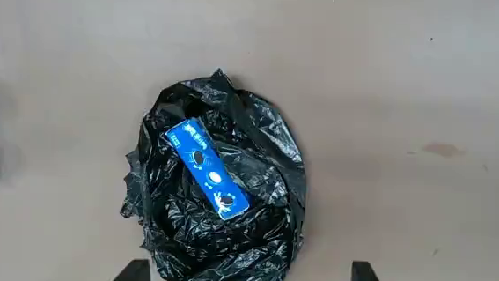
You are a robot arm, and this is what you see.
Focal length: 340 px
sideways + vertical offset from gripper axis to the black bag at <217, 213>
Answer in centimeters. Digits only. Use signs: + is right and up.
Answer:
(-8.8, -9.9)
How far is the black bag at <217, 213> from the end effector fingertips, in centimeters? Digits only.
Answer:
42.8
